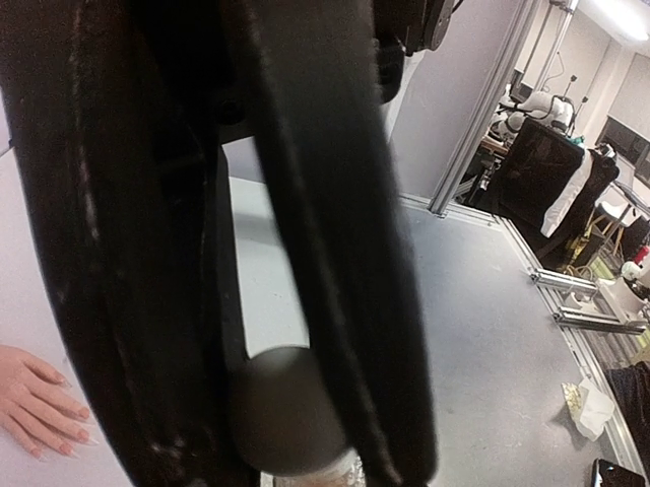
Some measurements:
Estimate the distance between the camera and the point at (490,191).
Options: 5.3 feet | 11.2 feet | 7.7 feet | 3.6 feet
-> 5.3 feet
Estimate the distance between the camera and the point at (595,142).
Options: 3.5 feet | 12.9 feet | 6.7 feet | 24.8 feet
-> 12.9 feet
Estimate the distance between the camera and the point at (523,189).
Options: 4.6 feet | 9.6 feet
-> 4.6 feet
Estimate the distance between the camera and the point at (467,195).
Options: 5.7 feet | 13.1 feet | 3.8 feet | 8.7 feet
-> 5.7 feet
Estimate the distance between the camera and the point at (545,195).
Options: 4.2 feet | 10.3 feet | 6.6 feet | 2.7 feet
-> 4.2 feet
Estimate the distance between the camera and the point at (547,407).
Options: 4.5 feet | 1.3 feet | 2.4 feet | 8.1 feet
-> 1.3 feet
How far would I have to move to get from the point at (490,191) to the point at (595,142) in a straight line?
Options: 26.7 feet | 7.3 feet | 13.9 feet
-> 13.9 feet
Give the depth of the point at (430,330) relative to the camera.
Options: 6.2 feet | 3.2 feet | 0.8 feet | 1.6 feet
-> 1.6 feet
